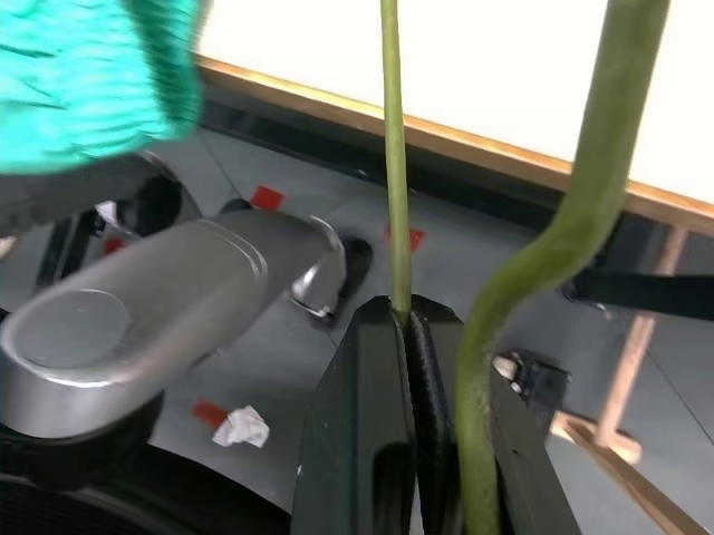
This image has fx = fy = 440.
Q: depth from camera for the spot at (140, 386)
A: 24.2 centimeters.
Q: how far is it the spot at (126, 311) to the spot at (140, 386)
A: Around 4.2 centimeters, point to point.
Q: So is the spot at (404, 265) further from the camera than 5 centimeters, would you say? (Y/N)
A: Y.
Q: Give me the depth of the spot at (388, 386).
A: About 6.5 centimeters from the camera.
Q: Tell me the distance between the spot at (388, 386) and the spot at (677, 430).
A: Approximately 85.9 centimeters.
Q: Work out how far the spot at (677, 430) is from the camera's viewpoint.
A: I'd estimate 70.3 centimeters.
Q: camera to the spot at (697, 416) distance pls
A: I'd say 69.9 centimeters.
